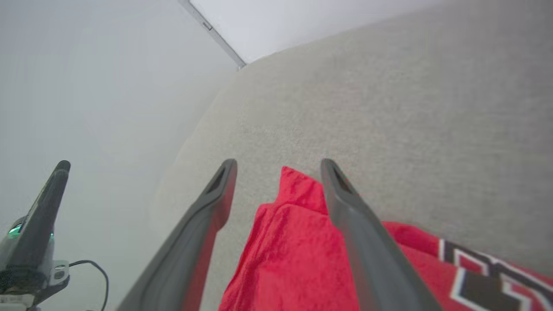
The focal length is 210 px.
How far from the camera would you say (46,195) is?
0.181 meters

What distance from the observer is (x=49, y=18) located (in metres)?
0.512

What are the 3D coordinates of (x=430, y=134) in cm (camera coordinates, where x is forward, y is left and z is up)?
(18.8, -14.1, 1.8)

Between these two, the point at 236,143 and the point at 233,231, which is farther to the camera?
the point at 236,143

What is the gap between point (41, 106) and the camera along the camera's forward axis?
1.762 feet

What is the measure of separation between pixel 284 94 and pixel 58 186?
0.315 meters

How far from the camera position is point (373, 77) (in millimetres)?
268

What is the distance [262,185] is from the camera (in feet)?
0.902

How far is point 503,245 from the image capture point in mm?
124

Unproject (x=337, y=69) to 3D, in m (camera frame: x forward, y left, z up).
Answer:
(0.325, -0.097, 0.130)

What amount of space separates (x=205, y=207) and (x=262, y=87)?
1.300 feet

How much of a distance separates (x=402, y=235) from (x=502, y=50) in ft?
0.693

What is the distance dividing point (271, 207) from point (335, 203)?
0.158 meters

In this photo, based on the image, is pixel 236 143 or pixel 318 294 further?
pixel 236 143

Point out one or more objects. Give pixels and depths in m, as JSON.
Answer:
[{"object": "garment", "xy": [293, 242], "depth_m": 0.202}]

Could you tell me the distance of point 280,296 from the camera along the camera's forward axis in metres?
0.181

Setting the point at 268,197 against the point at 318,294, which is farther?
the point at 268,197

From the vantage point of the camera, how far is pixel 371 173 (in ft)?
0.651
